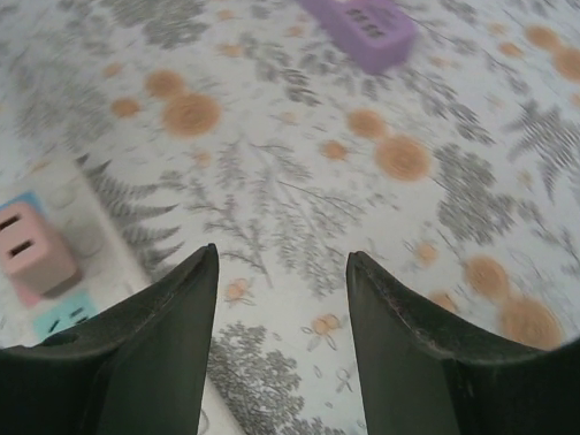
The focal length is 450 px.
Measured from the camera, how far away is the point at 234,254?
313mm

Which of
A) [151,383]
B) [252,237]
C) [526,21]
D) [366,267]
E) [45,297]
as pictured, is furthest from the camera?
[526,21]

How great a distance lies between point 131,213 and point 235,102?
0.124 metres

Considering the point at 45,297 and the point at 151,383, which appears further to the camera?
the point at 45,297

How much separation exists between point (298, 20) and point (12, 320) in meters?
0.336

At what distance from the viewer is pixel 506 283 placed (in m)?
0.308

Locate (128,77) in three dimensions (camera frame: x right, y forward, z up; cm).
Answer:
(-13.9, 38.2, 12.0)

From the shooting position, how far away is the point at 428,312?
93mm

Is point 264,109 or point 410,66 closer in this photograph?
point 264,109

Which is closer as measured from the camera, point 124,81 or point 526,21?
point 124,81

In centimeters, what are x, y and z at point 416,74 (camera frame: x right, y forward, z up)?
(10.9, 38.9, 12.5)

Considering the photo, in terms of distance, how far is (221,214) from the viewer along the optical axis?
0.327 metres

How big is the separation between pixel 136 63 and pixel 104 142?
3.33 inches

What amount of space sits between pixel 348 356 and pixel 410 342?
22.1 centimetres

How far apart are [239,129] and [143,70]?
107 millimetres

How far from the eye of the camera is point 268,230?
0.322m

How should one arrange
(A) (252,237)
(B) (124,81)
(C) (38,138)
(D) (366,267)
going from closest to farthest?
1. (D) (366,267)
2. (A) (252,237)
3. (C) (38,138)
4. (B) (124,81)

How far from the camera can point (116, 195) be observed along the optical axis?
0.332 metres

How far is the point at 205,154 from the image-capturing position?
34.9 centimetres

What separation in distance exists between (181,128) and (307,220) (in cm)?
12.9

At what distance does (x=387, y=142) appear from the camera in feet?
1.171

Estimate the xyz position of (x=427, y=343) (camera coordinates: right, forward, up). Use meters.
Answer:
(0.022, 0.074, -0.020)

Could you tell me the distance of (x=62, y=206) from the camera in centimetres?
29.3
